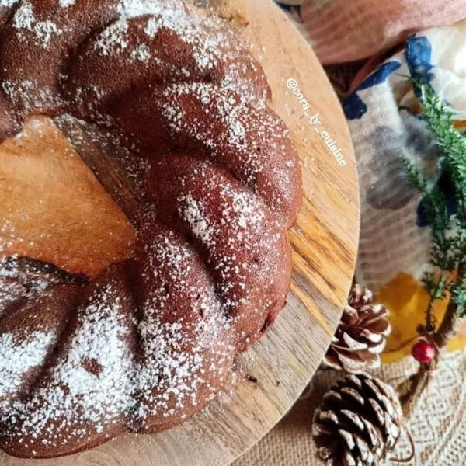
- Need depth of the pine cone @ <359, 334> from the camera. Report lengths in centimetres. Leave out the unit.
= 50.2
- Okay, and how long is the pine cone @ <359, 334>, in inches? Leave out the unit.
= 1.7
